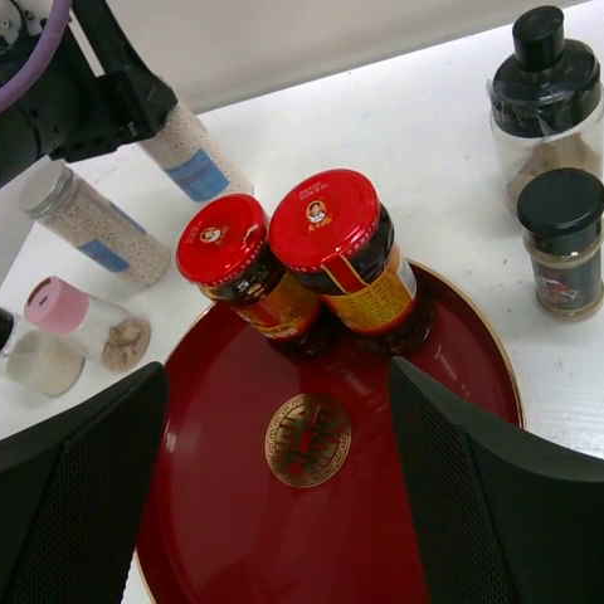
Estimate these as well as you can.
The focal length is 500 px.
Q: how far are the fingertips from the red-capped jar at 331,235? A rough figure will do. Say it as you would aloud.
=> One hundred twenty-eight millimetres.
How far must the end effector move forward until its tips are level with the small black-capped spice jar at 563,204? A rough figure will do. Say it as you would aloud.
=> One hundred thirteen millimetres.
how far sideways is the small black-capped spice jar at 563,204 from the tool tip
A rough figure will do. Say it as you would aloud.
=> Right: one hundred thirty-nine millimetres.
